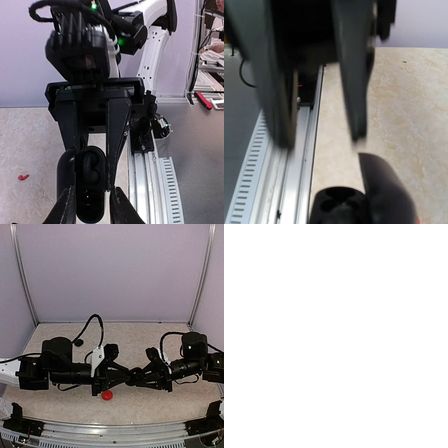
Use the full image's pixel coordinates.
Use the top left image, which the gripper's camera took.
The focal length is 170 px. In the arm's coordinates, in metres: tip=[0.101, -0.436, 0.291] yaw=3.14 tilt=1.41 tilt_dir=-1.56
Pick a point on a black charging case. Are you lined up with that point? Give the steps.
Black charging case: pixel (89, 195)
Going straight down, the gripper lands at: (95, 210)
Error right in the image ≈ -0.004 m
Error up in the image ≈ 0.011 m
Image right, in the arm's axes = (cos(yaw), sin(yaw)) = (cos(3.14), sin(3.14)) = (-1.000, 0.002)
Image up, in the arm's axes = (-sin(yaw), cos(yaw)) = (-0.002, -1.000)
Move = error right · image right + error up · image up = -0.004 · (-1.000, 0.002) + 0.011 · (-0.002, -1.000) = (0.004, -0.011) m
Target = tip + move = (0.101, -0.436) + (0.004, -0.011) = (0.105, -0.447) m
Length of the move = √(0.004² + (-0.011)²) = 0.012 m
Lined up (within 0.02 m)? 0.012 < 0.02, so yes
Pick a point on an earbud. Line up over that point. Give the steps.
Earbud: pixel (90, 168)
Going straight down, the gripper lands at: (95, 210)
Error right in the image ≈ -0.001 m
Error up in the image ≈ 0.026 m
Image right, in the arm's axes = (cos(yaw), sin(yaw)) = (cos(3.14), sin(3.14)) = (-1.000, 0.002)
Image up, in the arm's axes = (-sin(yaw), cos(yaw)) = (-0.002, -1.000)
Move = error right · image right + error up · image up = -0.001 · (-1.000, 0.002) + 0.026 · (-0.002, -1.000) = (0.001, -0.026) m
Target = tip + move = (0.101, -0.436) + (0.001, -0.026) = (0.102, -0.462) m
Length of the move = √(0.001² + (-0.026)²) = 0.026 m
Already lined up (within 0.02 m)? 0.026 ≥ 0.02, so no
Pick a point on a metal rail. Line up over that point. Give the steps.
Metal rail: pixel (145, 177)
Going straight down, the gripper lands at: (95, 210)
Error right in the image ≈ 0.120 m
Error up in the image ≈ 0.169 m
Image right, in the arm's axes = (cos(yaw), sin(yaw)) = (cos(3.14), sin(3.14)) = (-1.000, 0.002)
Image up, in the arm's axes = (-sin(yaw), cos(yaw)) = (-0.002, -1.000)
Move = error right · image right + error up · image up = 0.120 · (-1.000, 0.002) + 0.169 · (-0.002, -1.000) = (-0.120, -0.169) m
Target = tip + move = (0.101, -0.436) + (-0.120, -0.169) = (-0.019, -0.605) m
Length of the move = √((-0.120)² + (-0.169)²) = 0.207 m
Already lined up (within 0.02 m)? 0.207 ≥ 0.02, so no
